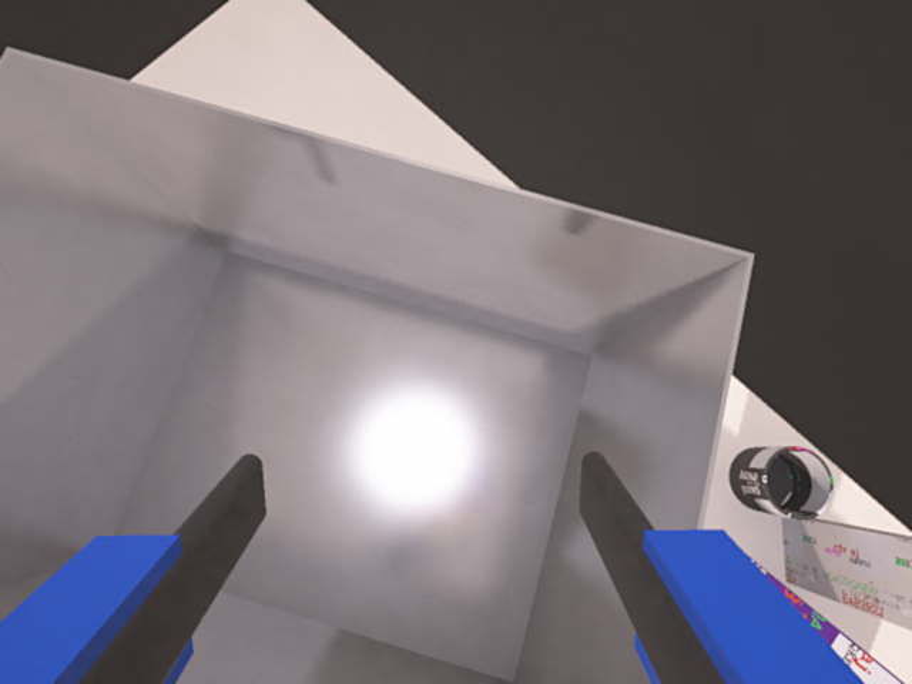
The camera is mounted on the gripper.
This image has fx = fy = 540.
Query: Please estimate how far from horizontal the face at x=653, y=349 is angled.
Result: 90 deg
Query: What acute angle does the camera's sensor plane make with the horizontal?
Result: 11 deg
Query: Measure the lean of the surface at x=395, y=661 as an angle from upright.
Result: 0 deg
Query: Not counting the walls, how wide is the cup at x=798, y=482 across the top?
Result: 5 centimetres
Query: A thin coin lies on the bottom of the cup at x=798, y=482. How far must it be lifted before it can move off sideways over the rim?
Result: 4 centimetres
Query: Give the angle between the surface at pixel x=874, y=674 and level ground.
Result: 0 deg
